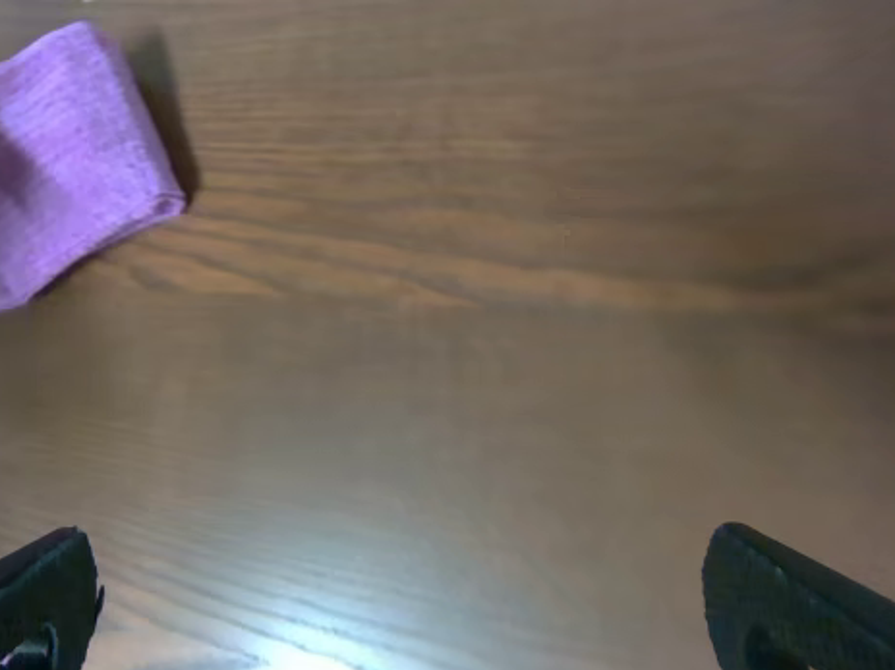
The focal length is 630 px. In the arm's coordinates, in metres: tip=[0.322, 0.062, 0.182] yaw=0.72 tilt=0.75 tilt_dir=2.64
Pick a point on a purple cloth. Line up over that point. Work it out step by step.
Purple cloth: pixel (20, 161)
Where the gripper would land: (524, 537)
Offset right in the image ≈ -0.271 m
Offset up in the image ≈ 0.203 m
Image right, in the arm's axes = (cos(yaw), sin(yaw)) = (cos(0.72), sin(0.72)) = (0.752, 0.659)
Image up, in the arm's axes = (-sin(yaw), cos(yaw)) = (-0.659, 0.752)
Move = offset right × image right + offset up × image up = -0.271 × (0.752, 0.659) + 0.203 × (-0.659, 0.752) = (-0.338, -0.026) m
Goal = tip + move = (0.322, 0.062) + (-0.338, -0.026) = (-0.016, 0.036) m
Length of the move = √((-0.338)² + (-0.026)²) = 0.339 m
Already lined up (within 0.02 m)? 0.339 ≥ 0.02, so no
